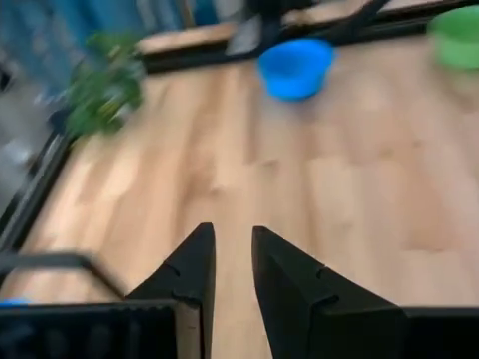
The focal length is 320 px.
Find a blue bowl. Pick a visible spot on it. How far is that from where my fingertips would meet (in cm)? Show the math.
Where the fingertips would meet: pixel (236, 238), depth ≈ 11.0 cm
Blue bowl: pixel (295, 63), depth ≈ 55.4 cm
Ahead = object depth − fingertip depth = 55.4 − 11.0 = 44.4 cm
Right of the fingertips ≈ 14.4 cm
Down from the fingertips ≈ -22.4 cm
Distance = √(ahead² + right² + down²) = √(44.4² + 14.4² + (-22.4)²) = 51.8 cm
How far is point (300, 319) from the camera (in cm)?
6.5
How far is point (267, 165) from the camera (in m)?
0.455
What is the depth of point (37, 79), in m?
2.504
